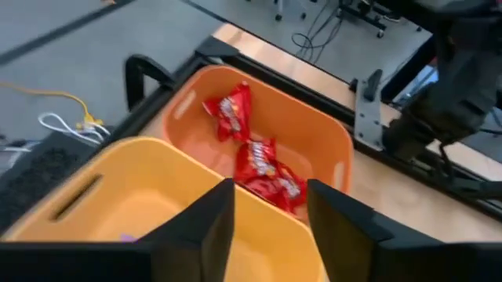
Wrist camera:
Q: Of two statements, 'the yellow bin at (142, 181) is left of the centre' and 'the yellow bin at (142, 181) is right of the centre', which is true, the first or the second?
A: the first
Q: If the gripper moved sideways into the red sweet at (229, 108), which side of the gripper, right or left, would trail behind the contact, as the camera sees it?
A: right
